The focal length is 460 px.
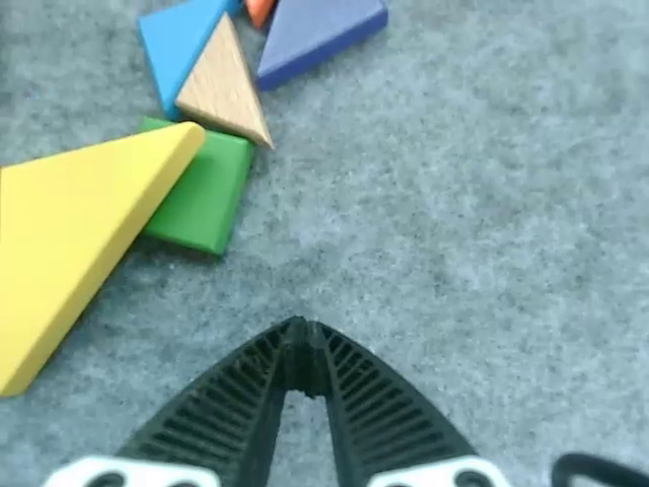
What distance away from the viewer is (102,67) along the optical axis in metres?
0.15

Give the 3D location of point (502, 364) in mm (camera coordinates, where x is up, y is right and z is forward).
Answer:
(-34, 47, 130)

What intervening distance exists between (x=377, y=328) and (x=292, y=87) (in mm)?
79

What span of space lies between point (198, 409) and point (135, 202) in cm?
6.1

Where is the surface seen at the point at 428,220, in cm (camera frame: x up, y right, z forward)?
(0.7, 2.8, 13.7)

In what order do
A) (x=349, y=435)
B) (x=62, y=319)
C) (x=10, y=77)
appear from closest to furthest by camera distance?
(x=349, y=435) < (x=62, y=319) < (x=10, y=77)

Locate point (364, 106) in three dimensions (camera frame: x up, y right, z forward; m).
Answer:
(0.043, 0.009, 0.143)

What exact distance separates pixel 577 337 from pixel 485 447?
4.1 cm

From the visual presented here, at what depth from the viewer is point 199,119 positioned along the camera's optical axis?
0.461 feet

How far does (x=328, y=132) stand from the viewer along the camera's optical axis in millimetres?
142

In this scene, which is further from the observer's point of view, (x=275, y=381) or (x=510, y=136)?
(x=510, y=136)

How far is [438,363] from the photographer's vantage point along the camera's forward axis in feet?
0.43

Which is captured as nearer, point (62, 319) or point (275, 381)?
point (275, 381)

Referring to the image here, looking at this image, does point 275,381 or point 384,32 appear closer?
point 275,381

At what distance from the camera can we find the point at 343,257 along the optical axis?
13.7 centimetres

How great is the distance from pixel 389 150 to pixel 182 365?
89mm

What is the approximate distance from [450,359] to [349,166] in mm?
64

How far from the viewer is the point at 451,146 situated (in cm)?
14.0

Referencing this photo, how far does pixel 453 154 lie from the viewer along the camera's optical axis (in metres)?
0.14

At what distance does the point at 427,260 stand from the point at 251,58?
8.5cm

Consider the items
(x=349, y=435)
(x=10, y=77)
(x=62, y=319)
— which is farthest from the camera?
(x=10, y=77)

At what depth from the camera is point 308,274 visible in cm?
13.6

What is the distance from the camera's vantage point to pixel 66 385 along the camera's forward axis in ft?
0.44
